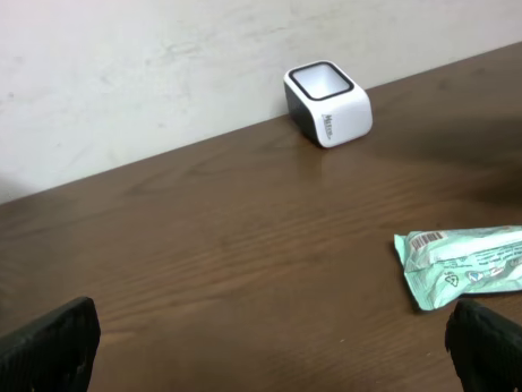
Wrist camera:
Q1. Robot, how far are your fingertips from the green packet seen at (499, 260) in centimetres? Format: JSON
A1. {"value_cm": 25.9}

